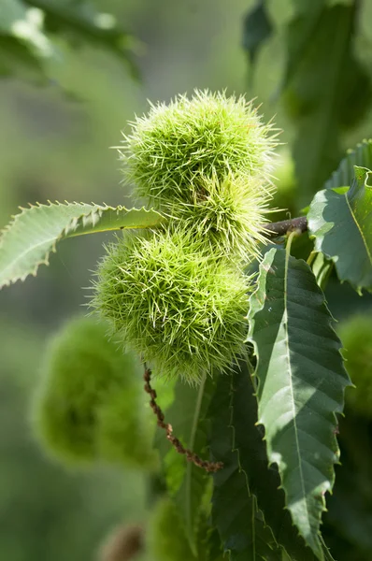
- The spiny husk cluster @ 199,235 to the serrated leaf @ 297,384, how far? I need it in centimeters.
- 6.9 cm.
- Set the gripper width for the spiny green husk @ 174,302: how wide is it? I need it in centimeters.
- 6.1 cm.
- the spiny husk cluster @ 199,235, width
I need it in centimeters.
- 5.6 cm.
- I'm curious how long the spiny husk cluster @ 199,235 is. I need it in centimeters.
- 10.7 cm.
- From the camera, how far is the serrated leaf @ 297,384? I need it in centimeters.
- 36.5 cm.
